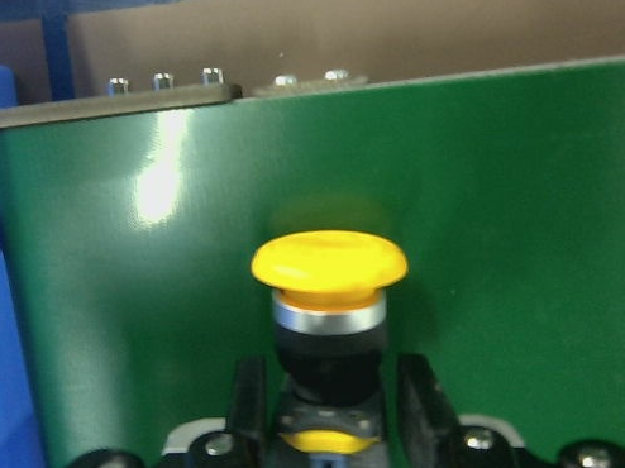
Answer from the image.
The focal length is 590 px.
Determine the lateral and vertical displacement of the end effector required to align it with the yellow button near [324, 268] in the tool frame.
Left: 0.3 cm, then up: 3.9 cm.
